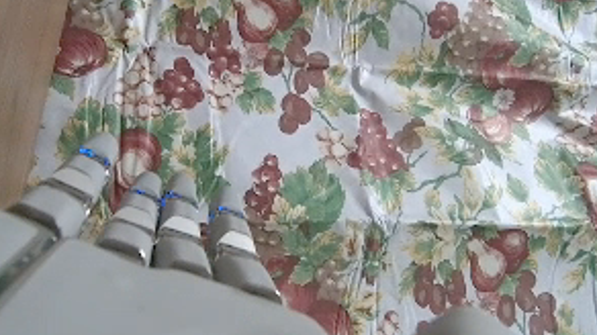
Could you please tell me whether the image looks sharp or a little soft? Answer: The image looks a little soft and low in resolution.
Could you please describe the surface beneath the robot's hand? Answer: It is a surface spread with a creased, printed covering, with a strip of brown showing at the left edge.
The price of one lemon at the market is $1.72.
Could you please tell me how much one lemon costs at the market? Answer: $1.72
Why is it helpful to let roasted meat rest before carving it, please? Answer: Resting helps the meat keep more of its juices when it is cut.
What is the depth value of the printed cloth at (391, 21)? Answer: Around 24.1 in.
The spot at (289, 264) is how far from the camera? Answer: 21.1 in.
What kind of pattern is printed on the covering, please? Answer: Fruit and leaves
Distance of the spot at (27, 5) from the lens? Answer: Around 15.1 in.
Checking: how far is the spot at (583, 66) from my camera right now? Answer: 26.6 in from the camera.
